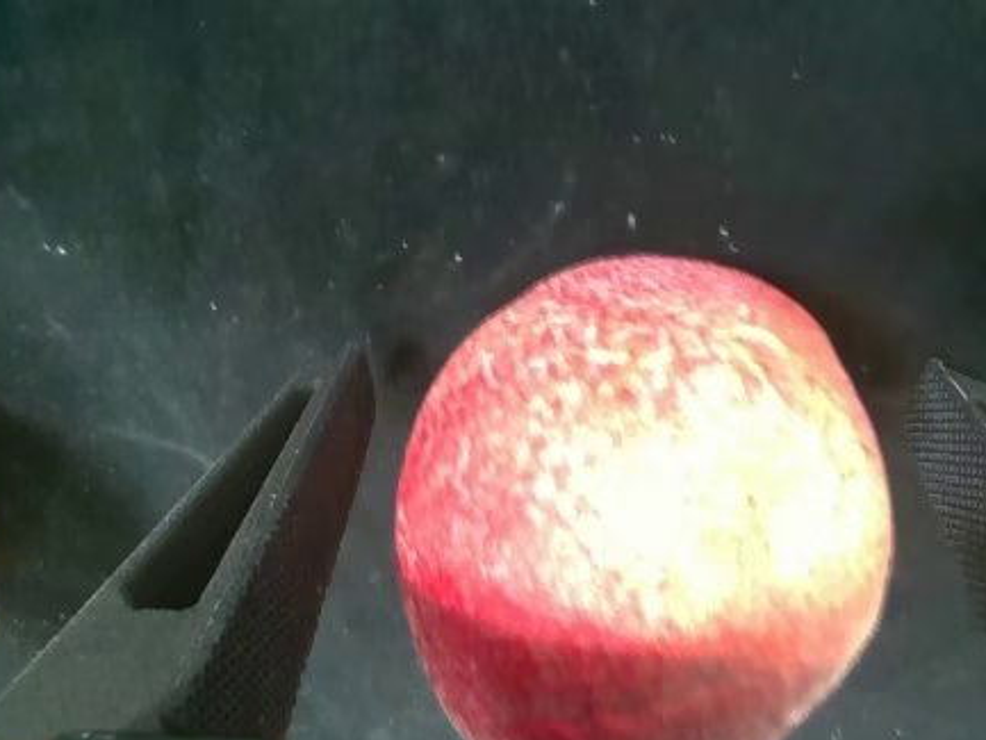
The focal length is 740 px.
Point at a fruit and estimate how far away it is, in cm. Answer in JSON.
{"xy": [647, 527], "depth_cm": 7.1}
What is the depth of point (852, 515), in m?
0.077
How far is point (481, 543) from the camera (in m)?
0.076
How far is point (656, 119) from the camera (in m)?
0.108
